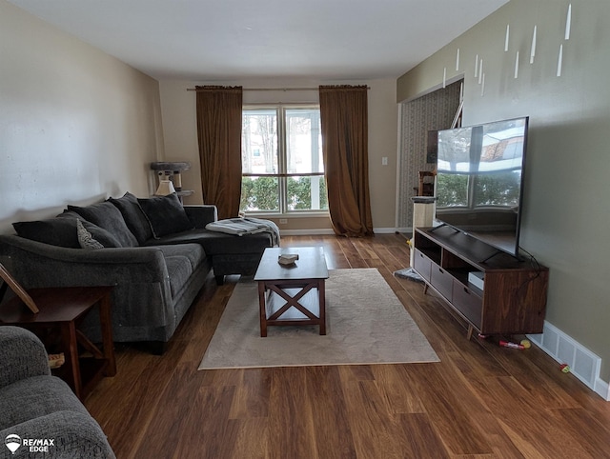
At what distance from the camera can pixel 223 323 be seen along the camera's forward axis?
3.12 meters

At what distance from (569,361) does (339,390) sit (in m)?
1.36

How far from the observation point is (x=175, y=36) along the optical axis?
144 inches

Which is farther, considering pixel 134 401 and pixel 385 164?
pixel 385 164

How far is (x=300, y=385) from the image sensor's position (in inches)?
89.8

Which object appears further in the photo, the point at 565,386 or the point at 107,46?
the point at 107,46

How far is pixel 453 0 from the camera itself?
9.46ft

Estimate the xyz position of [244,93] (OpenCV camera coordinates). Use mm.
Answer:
(-893, -2004, 6016)

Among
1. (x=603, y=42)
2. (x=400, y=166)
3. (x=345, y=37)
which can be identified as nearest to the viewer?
(x=603, y=42)

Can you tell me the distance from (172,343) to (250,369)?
69 centimetres

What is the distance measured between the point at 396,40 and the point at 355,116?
2.09m

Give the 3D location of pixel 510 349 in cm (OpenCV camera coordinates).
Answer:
(134, 78, 265)

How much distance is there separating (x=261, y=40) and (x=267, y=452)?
3.45 metres

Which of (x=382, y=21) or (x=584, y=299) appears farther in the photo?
(x=382, y=21)

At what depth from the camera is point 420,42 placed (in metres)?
4.02

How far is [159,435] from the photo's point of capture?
1.90 meters

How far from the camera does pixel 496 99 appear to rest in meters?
3.13

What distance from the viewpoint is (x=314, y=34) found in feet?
12.1

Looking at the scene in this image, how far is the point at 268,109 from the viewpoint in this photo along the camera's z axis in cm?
616

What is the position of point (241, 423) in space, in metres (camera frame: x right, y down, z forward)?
(-0.31, 0.94, 1.97)

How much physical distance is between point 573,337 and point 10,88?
155 inches

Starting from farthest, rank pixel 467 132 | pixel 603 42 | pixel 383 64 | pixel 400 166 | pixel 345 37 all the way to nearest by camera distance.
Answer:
pixel 400 166 > pixel 383 64 > pixel 345 37 > pixel 467 132 > pixel 603 42

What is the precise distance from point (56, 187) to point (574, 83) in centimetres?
373
